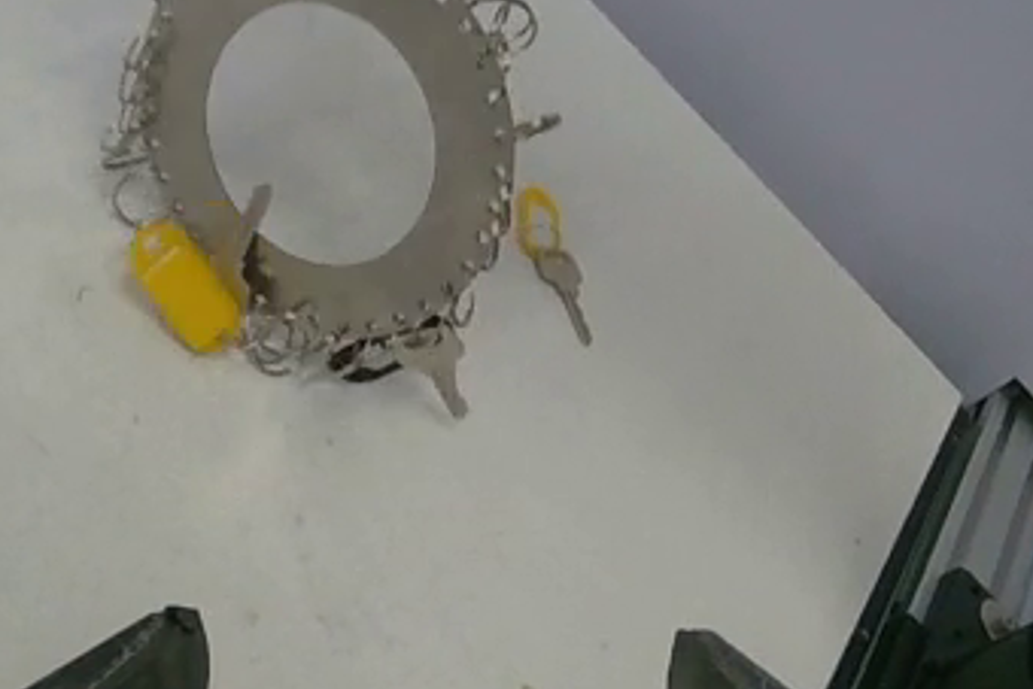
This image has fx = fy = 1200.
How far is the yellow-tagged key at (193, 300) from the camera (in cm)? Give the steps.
Real span: about 4.8 cm
Endpoints: (141, 228), (224, 343)
Span in the image = sqrt((224 - 141)^2 + (343 - 228)^2) = 142 px
Distance = focal length * real span / span in the image = 1200 * 4.8 / 142 = 40.6 cm
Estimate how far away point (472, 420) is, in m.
0.48
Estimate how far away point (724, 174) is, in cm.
70.1
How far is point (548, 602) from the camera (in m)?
0.46
